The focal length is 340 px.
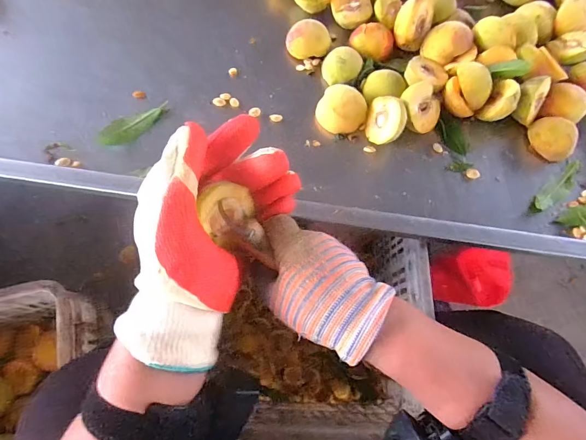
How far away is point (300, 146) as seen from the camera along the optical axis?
0.448 m

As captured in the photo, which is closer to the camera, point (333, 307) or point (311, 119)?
point (333, 307)

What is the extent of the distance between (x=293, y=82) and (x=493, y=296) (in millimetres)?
460

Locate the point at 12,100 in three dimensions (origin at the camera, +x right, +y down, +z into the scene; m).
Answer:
(-0.374, -0.159, 0.452)

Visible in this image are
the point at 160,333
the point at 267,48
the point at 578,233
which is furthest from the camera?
the point at 267,48

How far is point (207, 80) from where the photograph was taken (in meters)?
0.477

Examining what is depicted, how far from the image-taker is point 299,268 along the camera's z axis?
0.248m

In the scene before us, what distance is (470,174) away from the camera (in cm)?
44.1

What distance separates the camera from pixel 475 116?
0.469 metres

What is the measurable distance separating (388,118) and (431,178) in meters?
0.097

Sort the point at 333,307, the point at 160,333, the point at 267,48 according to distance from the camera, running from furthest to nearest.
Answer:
the point at 267,48
the point at 333,307
the point at 160,333

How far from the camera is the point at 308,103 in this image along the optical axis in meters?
0.467

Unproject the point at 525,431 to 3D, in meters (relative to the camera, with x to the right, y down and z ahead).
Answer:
(0.156, 0.142, 0.228)

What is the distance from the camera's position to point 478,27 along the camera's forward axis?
48.2cm

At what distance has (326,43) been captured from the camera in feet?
1.580

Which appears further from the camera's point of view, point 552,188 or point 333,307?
point 552,188

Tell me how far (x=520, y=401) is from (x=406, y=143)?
318mm

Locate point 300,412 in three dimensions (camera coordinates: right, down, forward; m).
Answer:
(0.012, 0.310, 0.546)

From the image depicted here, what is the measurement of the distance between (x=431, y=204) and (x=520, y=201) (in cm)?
12.0

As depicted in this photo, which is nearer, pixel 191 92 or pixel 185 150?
pixel 185 150

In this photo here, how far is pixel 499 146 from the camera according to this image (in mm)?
461

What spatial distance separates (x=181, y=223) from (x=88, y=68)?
1.255 ft

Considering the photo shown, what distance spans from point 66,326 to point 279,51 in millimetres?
499
